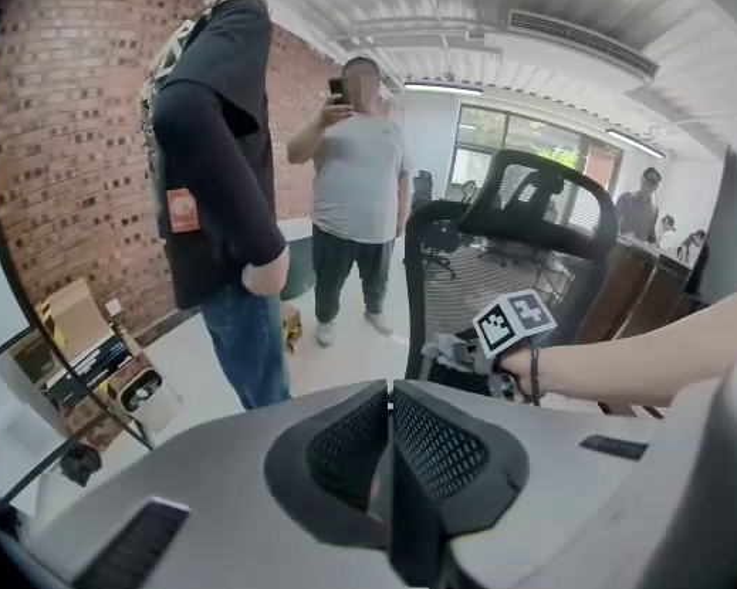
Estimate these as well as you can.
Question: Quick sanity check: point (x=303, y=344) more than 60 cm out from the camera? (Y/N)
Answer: Y

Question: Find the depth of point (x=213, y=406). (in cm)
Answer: approximately 98.6 cm

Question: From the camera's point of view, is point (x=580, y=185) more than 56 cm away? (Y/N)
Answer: N

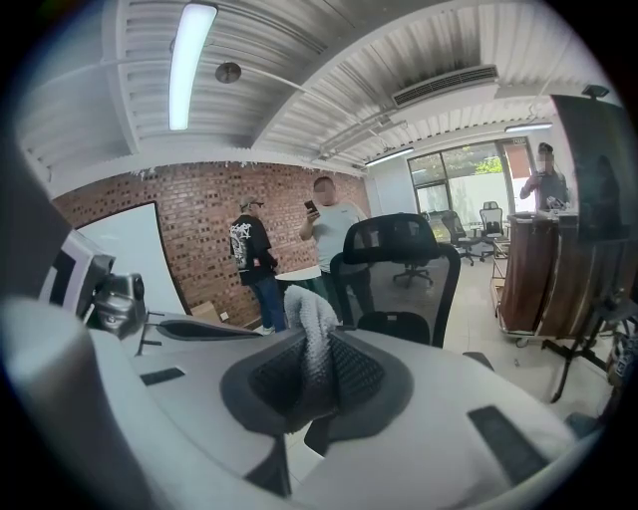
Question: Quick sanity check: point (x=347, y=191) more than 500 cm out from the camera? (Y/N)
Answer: N

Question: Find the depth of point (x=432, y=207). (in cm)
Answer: approximately 298.7 cm

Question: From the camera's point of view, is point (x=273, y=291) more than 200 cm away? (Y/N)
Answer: N

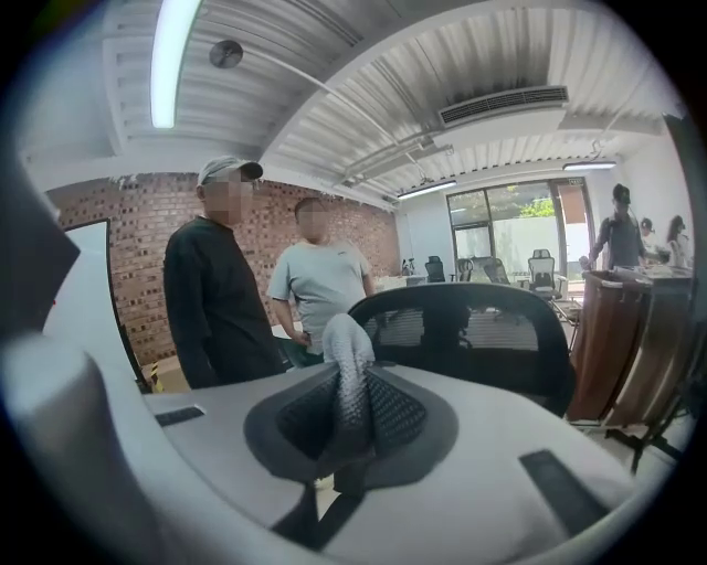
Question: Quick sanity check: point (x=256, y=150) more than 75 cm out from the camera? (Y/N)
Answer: Y

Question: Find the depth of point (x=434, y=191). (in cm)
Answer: approximately 311.6 cm

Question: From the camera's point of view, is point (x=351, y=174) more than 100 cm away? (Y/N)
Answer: Y

